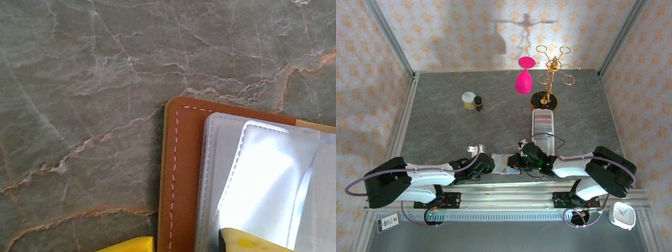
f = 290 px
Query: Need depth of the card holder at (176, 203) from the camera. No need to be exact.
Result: Around 9cm
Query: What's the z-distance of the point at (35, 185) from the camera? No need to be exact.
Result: Around 8cm
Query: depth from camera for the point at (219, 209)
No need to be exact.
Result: Around 9cm
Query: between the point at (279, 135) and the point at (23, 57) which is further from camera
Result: The point at (279, 135)
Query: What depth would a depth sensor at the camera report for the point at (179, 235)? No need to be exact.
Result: Around 9cm
